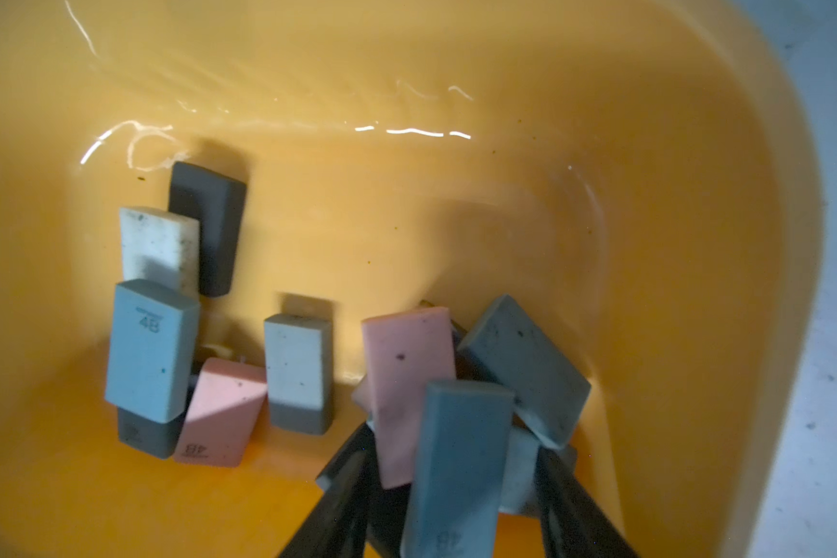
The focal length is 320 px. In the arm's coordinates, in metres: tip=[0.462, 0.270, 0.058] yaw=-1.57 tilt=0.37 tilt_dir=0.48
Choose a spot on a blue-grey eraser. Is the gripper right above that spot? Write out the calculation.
Blue-grey eraser: pixel (451, 518)
Where the gripper would land: (446, 464)
Gap right in the image ≈ 0.004 m
Gap up in the image ≈ -0.006 m
Image right, in the arm's axes = (cos(yaw), sin(yaw)) = (cos(-1.57), sin(-1.57)) = (0.001, -1.000)
Image up, in the arm's axes = (-sin(yaw), cos(yaw)) = (1.000, 0.001)
Move = gap right · image right + gap up · image up = 0.004 · (0.001, -1.000) + (-0.006) · (1.000, 0.001) = (-0.006, -0.004) m
Target = tip + move = (0.462, 0.270) + (-0.006, -0.004) = (0.456, 0.266) m
Length of the move = √((-0.006)² + (-0.004)²) = 0.007 m
Lined up (within 0.02 m)? 0.007 < 0.02, so yes
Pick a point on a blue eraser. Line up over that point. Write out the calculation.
Blue eraser: pixel (156, 316)
Where the gripper would land: (446, 464)
Gap right in the image ≈ -0.101 m
Gap up in the image ≈ 0.035 m
Image right, in the arm's axes = (cos(yaw), sin(yaw)) = (cos(-1.57), sin(-1.57)) = (0.001, -1.000)
Image up, in the arm's axes = (-sin(yaw), cos(yaw)) = (1.000, 0.001)
Move = gap right · image right + gap up · image up = -0.101 · (0.001, -1.000) + 0.035 · (1.000, 0.001) = (0.035, 0.101) m
Target = tip + move = (0.462, 0.270) + (0.035, 0.101) = (0.497, 0.371) m
Length of the move = √(0.035² + 0.101²) = 0.107 m
Already lined up (within 0.02 m)? 0.107 ≥ 0.02, so no
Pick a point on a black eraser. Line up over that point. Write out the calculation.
Black eraser: pixel (207, 195)
Where the gripper would land: (446, 464)
Gap right in the image ≈ -0.094 m
Gap up in the image ≈ 0.074 m
Image right, in the arm's axes = (cos(yaw), sin(yaw)) = (cos(-1.57), sin(-1.57)) = (0.001, -1.000)
Image up, in the arm's axes = (-sin(yaw), cos(yaw)) = (1.000, 0.001)
Move = gap right · image right + gap up · image up = -0.094 · (0.001, -1.000) + 0.074 · (1.000, 0.001) = (0.074, 0.094) m
Target = tip + move = (0.462, 0.270) + (0.074, 0.094) = (0.536, 0.364) m
Length of the move = √(0.074² + 0.094²) = 0.120 m
Already lined up (within 0.02 m)? 0.120 ≥ 0.02, so no
